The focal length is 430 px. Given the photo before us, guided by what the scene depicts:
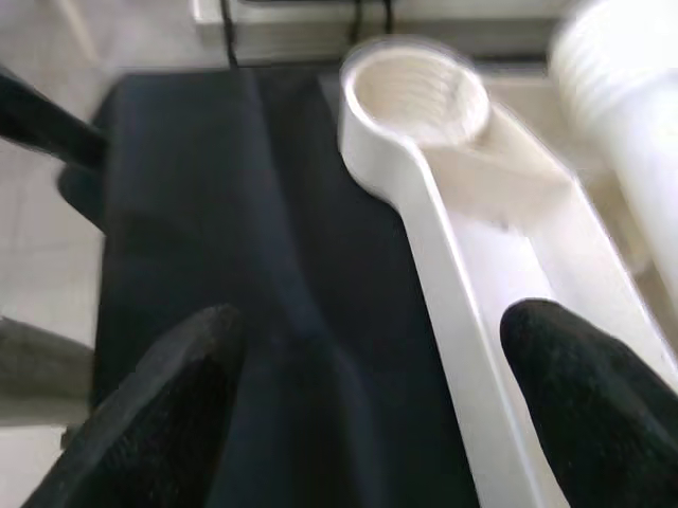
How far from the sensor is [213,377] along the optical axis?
7.6 cm

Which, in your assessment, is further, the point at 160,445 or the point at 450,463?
the point at 450,463

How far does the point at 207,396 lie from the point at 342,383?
11.1cm

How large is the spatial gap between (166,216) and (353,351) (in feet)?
0.407

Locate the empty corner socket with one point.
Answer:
(415, 101)

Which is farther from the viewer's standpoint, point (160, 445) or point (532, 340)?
point (532, 340)

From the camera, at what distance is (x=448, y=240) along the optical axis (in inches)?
7.07

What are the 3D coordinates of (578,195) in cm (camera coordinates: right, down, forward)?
(11.9, -2.7, 20.6)

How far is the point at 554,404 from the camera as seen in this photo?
0.255 ft

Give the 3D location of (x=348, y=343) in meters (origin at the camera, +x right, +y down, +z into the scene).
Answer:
(0.005, 0.041, 0.188)

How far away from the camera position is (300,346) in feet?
0.614

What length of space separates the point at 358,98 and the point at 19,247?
2.808ft

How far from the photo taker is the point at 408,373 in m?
0.185

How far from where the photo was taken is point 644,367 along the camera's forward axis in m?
0.068

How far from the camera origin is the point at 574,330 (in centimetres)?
7.8

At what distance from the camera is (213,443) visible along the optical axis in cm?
7.4

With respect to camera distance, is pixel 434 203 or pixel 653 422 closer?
pixel 653 422
